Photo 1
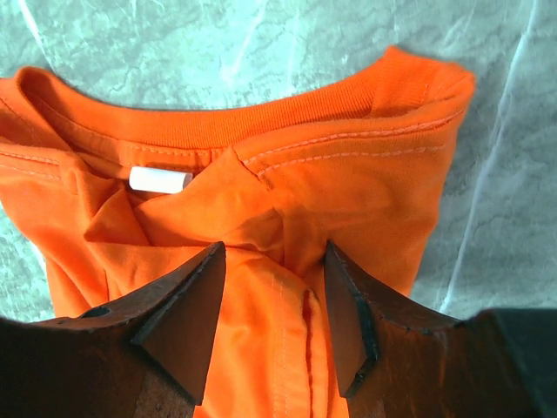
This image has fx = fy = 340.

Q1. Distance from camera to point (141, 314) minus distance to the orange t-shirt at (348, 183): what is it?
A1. -60 millimetres.

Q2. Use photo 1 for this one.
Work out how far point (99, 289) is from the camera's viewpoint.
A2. 195 millimetres.

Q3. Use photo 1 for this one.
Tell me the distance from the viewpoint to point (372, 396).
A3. 70 millimetres.

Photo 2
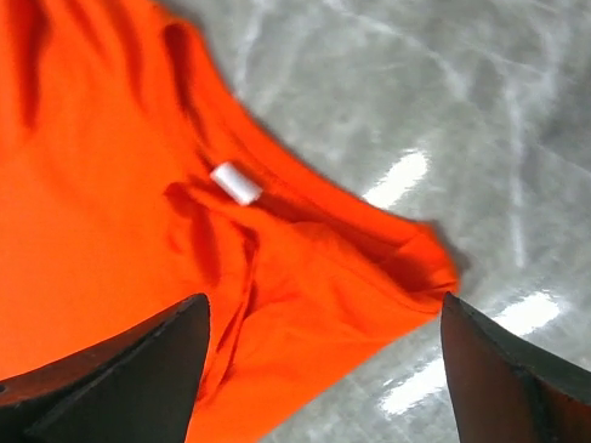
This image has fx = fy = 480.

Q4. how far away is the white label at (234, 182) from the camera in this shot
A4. 266 millimetres.

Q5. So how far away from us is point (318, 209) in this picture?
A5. 259 millimetres.

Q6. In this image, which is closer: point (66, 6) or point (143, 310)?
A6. Point (66, 6).

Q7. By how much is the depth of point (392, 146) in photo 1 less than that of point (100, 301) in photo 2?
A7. 266 millimetres.

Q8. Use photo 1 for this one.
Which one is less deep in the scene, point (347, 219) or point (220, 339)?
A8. Point (347, 219).

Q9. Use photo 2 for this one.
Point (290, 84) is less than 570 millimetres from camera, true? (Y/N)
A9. Y.

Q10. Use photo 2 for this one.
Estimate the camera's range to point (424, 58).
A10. 216 millimetres.

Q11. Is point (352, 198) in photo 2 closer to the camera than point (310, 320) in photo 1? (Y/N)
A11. N.

